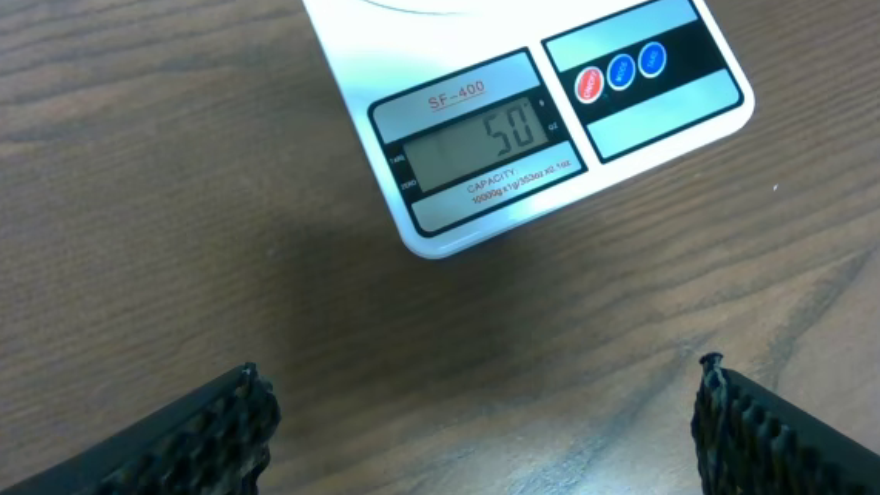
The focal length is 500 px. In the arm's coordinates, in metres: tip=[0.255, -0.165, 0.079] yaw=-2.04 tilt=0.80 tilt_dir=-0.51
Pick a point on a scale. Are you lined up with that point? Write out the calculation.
Scale: pixel (538, 73)
Spot straight below the gripper: (471, 398)
Offset right in the picture ≈ 0.024 m
Offset up in the picture ≈ 0.120 m
Picture right, in the arm's axes = (cos(yaw), sin(yaw)) = (cos(-2.04), sin(-2.04)) = (-0.452, -0.892)
Picture up, in the arm's axes = (-sin(yaw), cos(yaw)) = (0.892, -0.452)
Move = offset right × picture right + offset up × picture up = 0.024 × (-0.452, -0.892) + 0.120 × (0.892, -0.452) = (0.096, -0.076) m
New position = tip + move = (0.255, -0.165) + (0.096, -0.076) = (0.351, -0.241) m
Distance to move = √(0.096² + (-0.076)²) = 0.122 m
Lined up (within 0.02 m)? 0.122 ≥ 0.02, so no
